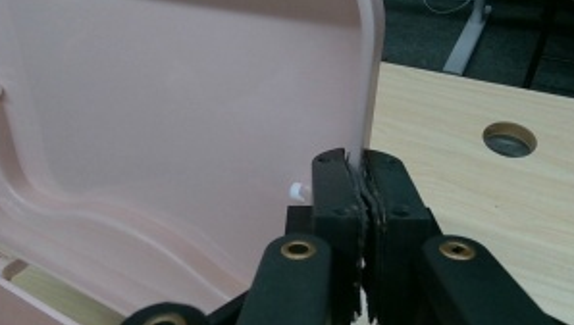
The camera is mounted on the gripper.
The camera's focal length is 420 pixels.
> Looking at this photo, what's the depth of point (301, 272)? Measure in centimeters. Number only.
6.3
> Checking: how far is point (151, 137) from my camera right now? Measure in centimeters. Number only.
18.5
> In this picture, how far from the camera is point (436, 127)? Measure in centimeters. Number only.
41.7
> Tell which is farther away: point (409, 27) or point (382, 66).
point (409, 27)
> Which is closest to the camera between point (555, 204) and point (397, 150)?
point (555, 204)
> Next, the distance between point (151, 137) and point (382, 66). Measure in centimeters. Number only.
37.3
